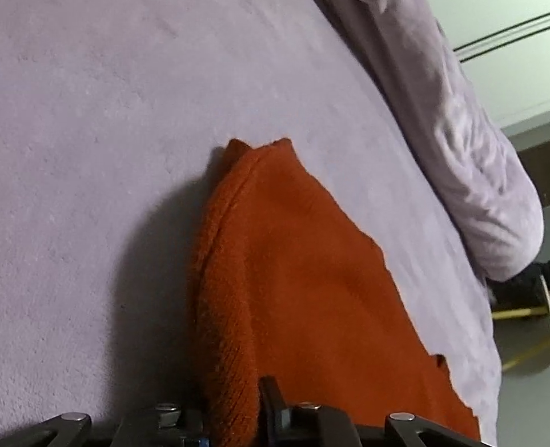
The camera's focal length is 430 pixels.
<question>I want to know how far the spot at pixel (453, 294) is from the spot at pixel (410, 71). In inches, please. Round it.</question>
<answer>14 in</answer>
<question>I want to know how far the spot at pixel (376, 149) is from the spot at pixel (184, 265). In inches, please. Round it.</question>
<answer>15 in</answer>
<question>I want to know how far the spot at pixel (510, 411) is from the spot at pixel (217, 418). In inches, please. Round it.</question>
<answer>92 in</answer>
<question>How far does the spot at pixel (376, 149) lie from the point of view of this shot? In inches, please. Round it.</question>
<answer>20 in</answer>
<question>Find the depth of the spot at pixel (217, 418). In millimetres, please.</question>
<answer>111 mm</answer>
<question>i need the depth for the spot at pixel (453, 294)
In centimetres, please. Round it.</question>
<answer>60 cm</answer>
